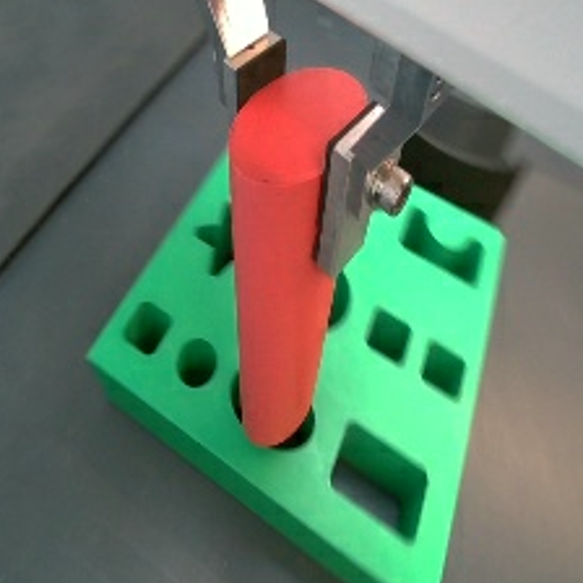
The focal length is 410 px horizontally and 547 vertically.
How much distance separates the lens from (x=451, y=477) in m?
0.25

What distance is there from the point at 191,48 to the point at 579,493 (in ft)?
1.68

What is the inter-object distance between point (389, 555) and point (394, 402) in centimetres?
6.9

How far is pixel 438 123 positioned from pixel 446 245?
16.4 centimetres

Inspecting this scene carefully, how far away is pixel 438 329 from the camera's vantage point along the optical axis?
29.3cm

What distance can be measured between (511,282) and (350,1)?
1.197 feet

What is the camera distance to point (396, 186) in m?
0.11

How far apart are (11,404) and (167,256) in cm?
14.1

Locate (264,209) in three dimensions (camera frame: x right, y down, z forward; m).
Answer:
(-0.008, -0.019, 0.123)

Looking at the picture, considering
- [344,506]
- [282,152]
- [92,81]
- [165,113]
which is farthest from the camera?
[165,113]

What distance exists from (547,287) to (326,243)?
0.34m

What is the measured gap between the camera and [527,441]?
1.038ft

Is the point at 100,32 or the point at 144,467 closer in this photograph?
the point at 144,467

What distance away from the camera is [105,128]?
40.4cm

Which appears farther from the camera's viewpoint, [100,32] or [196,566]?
[100,32]

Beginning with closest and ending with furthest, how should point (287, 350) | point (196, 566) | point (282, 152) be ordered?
point (282, 152)
point (287, 350)
point (196, 566)

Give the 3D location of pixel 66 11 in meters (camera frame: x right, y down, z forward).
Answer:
(-0.215, -0.201, 0.373)

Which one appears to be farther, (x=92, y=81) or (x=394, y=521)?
(x=92, y=81)

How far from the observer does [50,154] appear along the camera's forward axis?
36.2 cm

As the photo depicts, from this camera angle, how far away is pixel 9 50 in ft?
1.10

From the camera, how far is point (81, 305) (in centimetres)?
32.7

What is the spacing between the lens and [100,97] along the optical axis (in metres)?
0.40

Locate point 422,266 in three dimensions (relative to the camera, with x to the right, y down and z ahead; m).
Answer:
(0.100, -0.014, 0.316)
